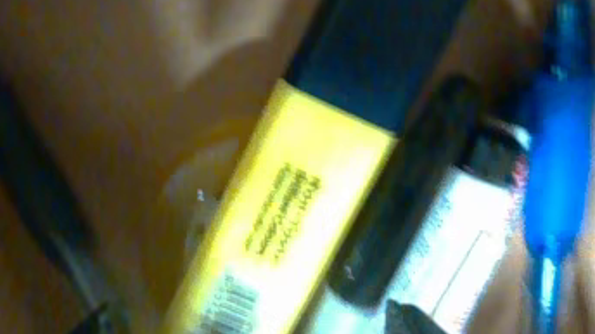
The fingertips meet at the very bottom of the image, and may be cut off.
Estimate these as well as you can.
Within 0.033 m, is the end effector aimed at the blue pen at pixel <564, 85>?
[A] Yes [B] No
B
